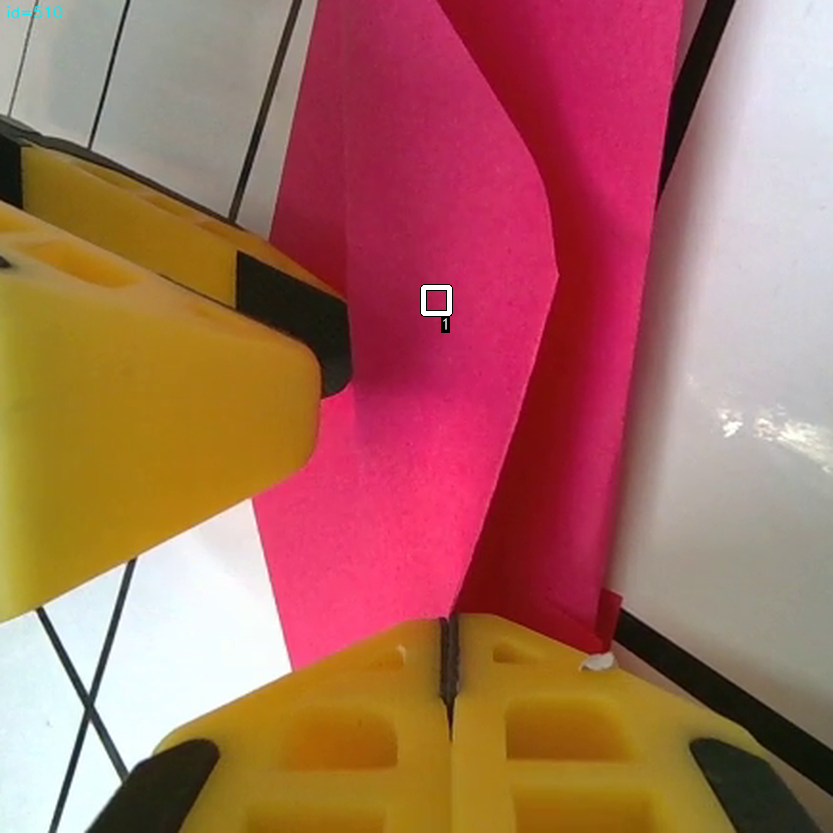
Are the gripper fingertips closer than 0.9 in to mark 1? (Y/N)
N
